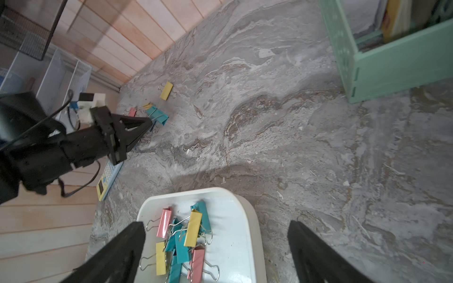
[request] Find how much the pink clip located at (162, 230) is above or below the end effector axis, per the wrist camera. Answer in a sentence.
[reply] To line the gripper up with the pink clip located at (162, 230) in its own frame, it must move 214mm down.
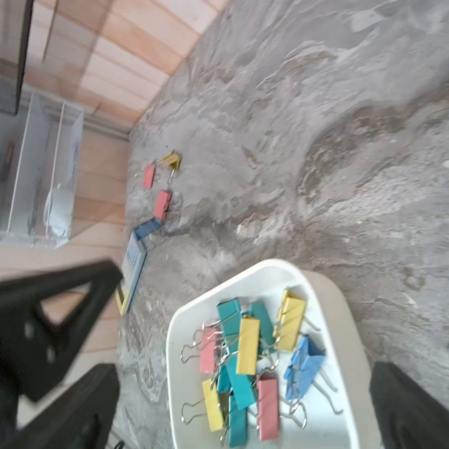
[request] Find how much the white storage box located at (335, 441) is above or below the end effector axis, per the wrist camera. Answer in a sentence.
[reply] To line the gripper up with the white storage box located at (335, 441) in its own frame, it must move 186mm down.
